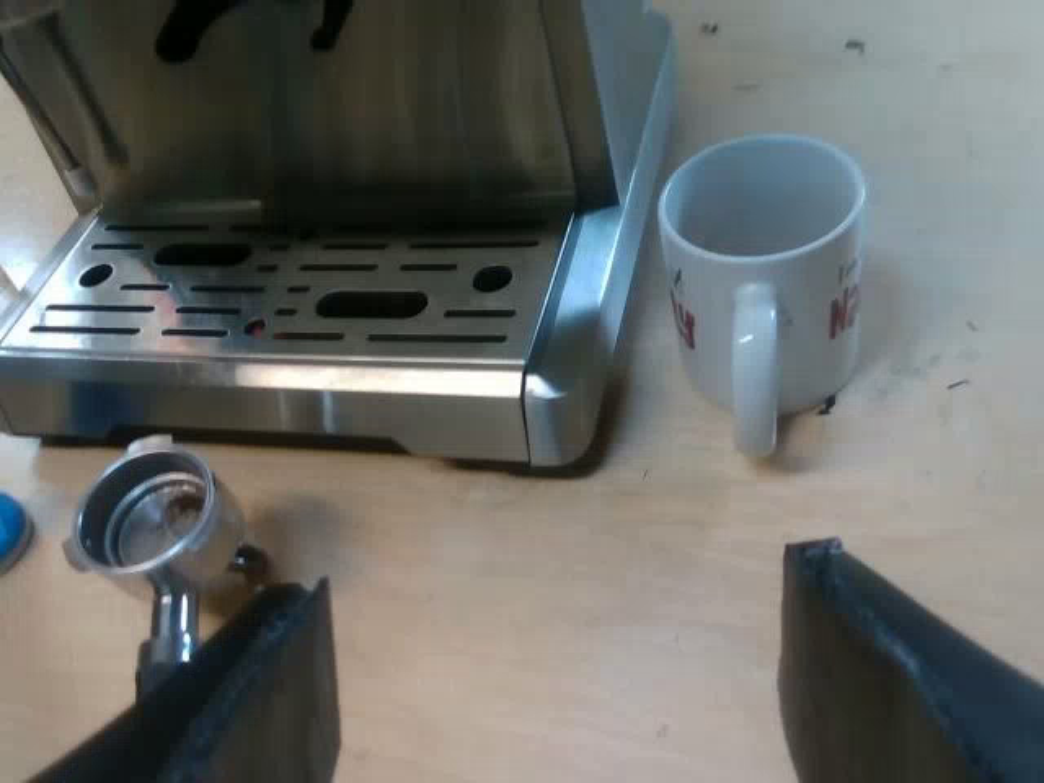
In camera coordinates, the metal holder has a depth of 41.8 cm.
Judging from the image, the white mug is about 13.9 cm long.
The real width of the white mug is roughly 7.8 cm.
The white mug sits 38.3 cm from the camera.
